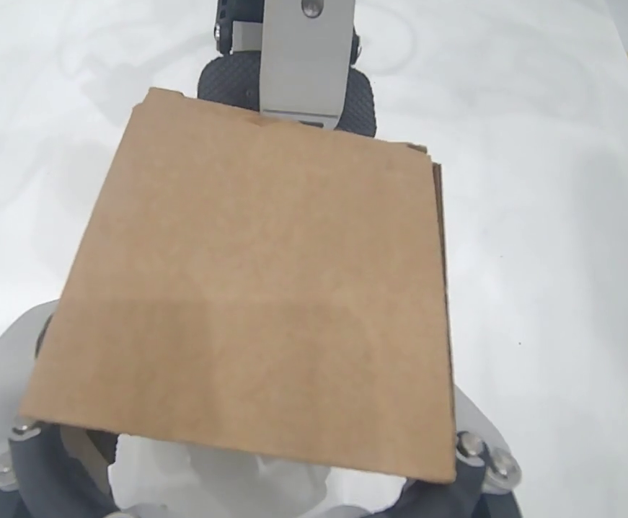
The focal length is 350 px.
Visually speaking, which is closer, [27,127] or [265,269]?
[265,269]

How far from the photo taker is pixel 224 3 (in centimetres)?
13.0

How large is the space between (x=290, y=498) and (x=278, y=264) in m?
0.10

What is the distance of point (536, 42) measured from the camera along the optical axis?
0.964 ft

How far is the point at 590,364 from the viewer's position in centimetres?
18.7

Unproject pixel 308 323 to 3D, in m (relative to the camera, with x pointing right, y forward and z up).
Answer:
(-0.001, 0.078, -0.015)

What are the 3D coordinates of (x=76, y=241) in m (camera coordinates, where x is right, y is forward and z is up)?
(-0.115, 0.153, 0.010)

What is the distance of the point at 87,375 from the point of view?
5.9 cm

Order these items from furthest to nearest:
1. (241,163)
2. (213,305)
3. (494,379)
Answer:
1. (494,379)
2. (241,163)
3. (213,305)

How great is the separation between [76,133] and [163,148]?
0.14m

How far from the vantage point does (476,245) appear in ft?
0.66

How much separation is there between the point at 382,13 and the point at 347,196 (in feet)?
0.77

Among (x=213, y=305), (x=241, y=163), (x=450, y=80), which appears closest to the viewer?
(x=213, y=305)

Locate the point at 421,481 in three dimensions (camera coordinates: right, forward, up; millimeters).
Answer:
(23, 71, -47)

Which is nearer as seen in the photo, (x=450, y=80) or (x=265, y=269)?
(x=265, y=269)

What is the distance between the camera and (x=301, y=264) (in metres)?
0.09

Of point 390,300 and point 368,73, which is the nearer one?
point 390,300

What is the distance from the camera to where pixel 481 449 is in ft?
0.27

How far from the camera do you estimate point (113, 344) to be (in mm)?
62

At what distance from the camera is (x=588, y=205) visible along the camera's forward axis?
0.767 feet

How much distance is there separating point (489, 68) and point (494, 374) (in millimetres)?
209

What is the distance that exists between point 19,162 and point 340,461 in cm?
21.1
